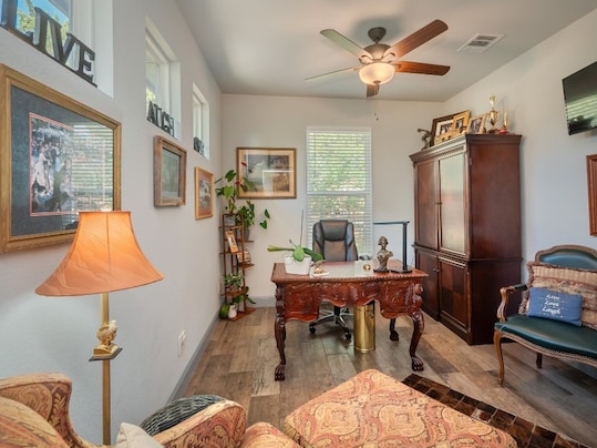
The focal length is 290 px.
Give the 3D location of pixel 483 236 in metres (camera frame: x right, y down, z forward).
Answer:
(1.87, 0.12, 2.79)

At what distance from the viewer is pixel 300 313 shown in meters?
2.34

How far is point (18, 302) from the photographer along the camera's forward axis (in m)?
0.94

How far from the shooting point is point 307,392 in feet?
7.29

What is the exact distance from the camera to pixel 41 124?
100 centimetres

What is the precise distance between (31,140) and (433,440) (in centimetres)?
172

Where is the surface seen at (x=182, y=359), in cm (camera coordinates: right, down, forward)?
(-87, 103, 235)

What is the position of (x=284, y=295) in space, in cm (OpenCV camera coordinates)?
(-10, 56, 235)

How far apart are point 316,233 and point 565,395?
249 centimetres

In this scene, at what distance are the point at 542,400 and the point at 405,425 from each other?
1555 millimetres

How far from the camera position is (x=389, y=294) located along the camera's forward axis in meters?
2.34

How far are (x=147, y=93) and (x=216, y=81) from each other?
1890mm

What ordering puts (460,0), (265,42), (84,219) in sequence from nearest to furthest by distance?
(84,219) → (460,0) → (265,42)

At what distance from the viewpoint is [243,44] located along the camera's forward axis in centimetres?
277

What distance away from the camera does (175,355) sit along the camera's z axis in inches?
87.0

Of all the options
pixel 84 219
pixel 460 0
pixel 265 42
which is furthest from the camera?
pixel 265 42

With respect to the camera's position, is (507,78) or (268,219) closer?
(507,78)

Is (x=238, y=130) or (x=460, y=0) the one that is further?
(x=238, y=130)

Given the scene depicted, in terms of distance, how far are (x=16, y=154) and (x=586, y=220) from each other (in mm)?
3438

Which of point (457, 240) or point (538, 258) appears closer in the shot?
point (538, 258)

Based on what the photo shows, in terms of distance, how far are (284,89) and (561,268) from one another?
352cm

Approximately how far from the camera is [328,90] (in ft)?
12.3

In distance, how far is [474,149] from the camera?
9.03 feet
